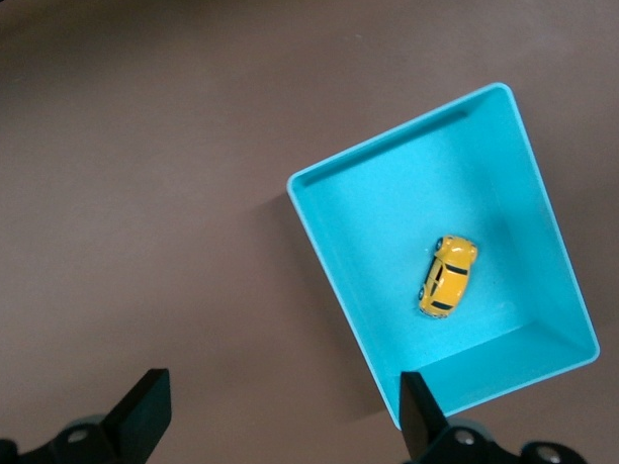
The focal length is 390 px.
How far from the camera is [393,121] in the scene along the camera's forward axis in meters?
0.496

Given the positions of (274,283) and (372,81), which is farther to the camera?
(274,283)

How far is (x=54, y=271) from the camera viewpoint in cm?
54.0

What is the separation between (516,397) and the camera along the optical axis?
54.4cm

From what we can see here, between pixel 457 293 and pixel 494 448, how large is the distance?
1.351 feet

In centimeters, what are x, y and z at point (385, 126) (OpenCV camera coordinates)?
(9.7, -13.4, 49.7)

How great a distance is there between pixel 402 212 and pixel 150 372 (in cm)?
41.7

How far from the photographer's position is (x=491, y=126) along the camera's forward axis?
0.451 meters

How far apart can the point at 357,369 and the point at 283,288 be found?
15.6cm

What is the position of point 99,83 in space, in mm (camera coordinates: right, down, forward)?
(-267, -190, 502)

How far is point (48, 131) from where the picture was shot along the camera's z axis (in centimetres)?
51.3

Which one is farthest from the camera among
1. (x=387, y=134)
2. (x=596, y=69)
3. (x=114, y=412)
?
(x=596, y=69)

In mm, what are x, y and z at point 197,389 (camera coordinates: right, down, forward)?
(-160, 226, 558)

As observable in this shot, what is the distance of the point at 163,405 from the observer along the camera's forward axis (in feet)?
0.469

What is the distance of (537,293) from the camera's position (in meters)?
0.509

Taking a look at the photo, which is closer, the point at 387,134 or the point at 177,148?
the point at 387,134

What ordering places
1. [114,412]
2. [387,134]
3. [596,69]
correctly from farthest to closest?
1. [596,69]
2. [387,134]
3. [114,412]

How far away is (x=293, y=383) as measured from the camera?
1.810ft

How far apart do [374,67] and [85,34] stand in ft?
1.196

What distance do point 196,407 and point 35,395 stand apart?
0.236 metres

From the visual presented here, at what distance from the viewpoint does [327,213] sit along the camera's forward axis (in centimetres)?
51.5

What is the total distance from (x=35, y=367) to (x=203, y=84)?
0.467 meters

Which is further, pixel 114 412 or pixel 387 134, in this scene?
pixel 387 134
